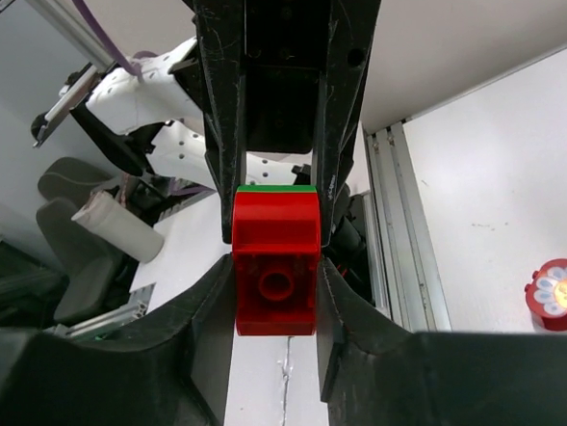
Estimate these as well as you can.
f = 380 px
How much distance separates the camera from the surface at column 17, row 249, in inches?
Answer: Approx. 103.8 in
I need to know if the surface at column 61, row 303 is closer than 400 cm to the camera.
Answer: Yes
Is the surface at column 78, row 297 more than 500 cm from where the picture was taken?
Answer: No
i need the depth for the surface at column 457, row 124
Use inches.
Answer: Approx. 22.9 in
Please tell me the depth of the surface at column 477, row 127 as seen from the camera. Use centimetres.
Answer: Approx. 55.3 cm
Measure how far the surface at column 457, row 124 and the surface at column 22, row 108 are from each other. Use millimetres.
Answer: Approx. 2636 mm
